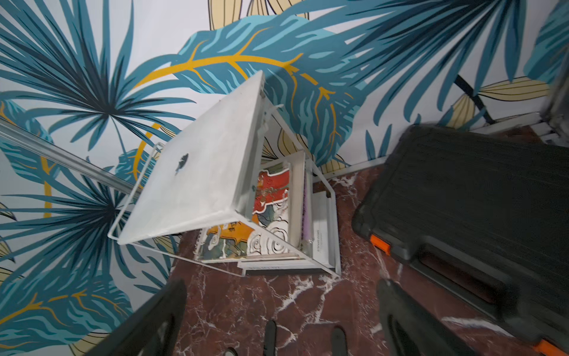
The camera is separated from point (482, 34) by 13.2 inches.
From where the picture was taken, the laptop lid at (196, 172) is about 10.7 inches away.
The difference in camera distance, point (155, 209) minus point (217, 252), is -4.3 inches.
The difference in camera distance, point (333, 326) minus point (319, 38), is 2.6 inches.
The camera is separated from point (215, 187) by 8.6 inches.
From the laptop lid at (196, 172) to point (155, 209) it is 4.0 inches.
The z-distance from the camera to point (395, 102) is 17.5 inches.
